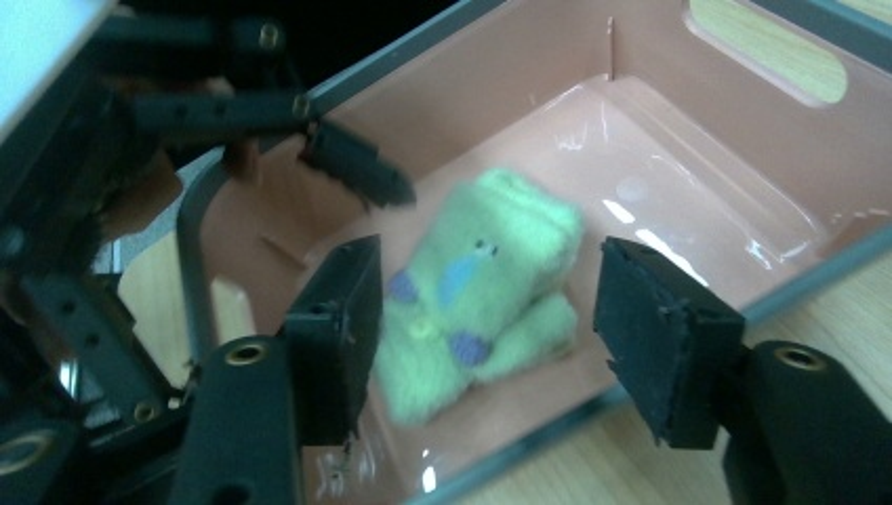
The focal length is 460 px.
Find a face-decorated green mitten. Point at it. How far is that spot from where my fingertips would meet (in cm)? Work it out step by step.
Where the fingertips would meet: pixel (481, 287), depth: about 11.2 cm
Face-decorated green mitten: pixel (478, 310), depth: about 18.4 cm
Forward = object depth - fingertip depth = 18.4 - 11.2 = 7.2 cm
Right of the fingertips: about 0.5 cm
Down from the fingertips: about 1.5 cm
Straight-line distance = sqrt(forward^2 + right^2 + down^2) = sqrt(7.2^2 + 0.5^2 + 1.5^2) = 7.4 cm
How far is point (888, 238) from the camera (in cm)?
11.8
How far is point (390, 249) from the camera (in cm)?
27.5
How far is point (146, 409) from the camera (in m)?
0.10
